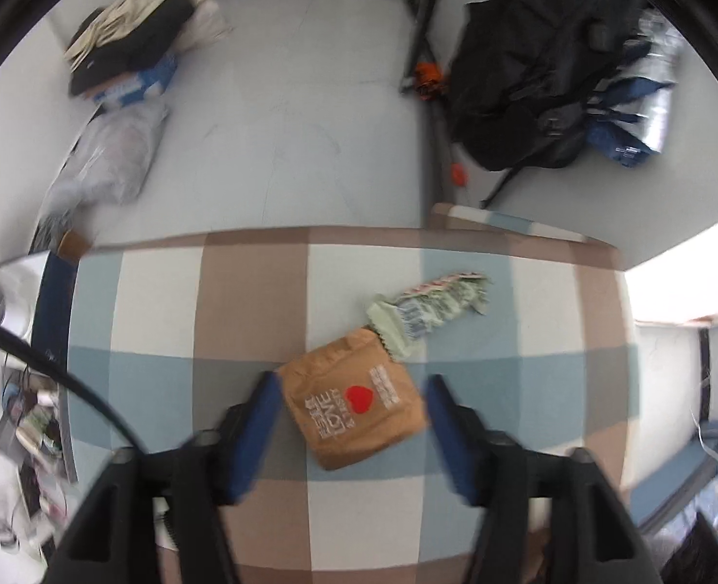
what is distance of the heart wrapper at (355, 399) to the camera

14.2 cm

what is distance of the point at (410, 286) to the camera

16.2 cm

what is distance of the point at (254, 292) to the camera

15.3 cm

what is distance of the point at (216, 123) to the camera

71.5 cm

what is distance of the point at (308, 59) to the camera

84.5 cm

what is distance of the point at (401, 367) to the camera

14.9 cm

